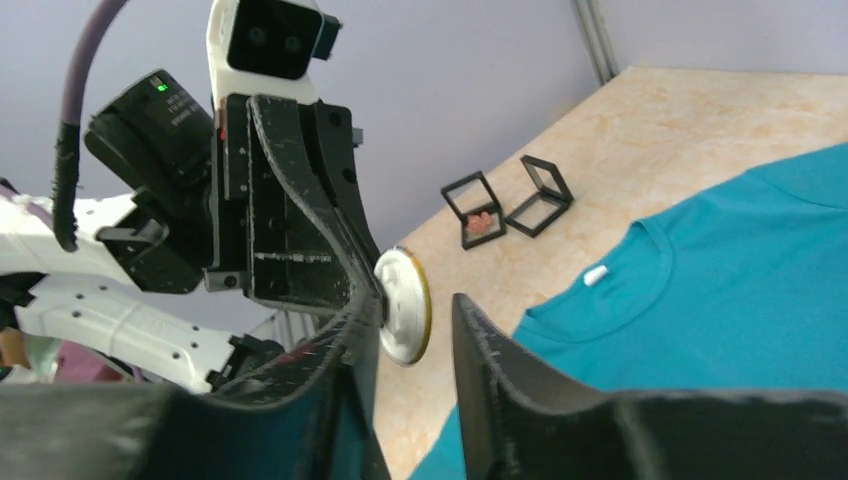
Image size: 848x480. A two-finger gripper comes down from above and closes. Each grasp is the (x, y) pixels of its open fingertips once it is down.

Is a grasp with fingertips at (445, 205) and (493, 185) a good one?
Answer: Yes

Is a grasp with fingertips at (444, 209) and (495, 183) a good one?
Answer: Yes

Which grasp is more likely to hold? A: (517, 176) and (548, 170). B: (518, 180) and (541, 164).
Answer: B

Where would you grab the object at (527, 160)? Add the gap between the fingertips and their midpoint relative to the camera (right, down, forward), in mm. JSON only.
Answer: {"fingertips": [[525, 188], [567, 167]], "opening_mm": 63, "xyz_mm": [169, -90, 598]}

